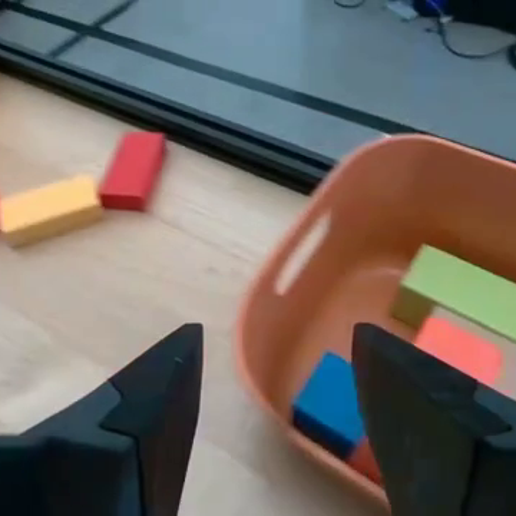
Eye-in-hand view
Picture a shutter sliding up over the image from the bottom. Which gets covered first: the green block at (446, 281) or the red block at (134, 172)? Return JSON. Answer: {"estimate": "the green block"}
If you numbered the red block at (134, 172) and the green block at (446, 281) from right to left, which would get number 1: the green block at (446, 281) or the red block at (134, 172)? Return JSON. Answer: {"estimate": "the green block"}
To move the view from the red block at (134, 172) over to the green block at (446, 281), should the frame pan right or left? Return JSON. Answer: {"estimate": "right"}
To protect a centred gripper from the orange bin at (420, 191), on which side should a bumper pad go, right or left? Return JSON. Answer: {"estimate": "right"}
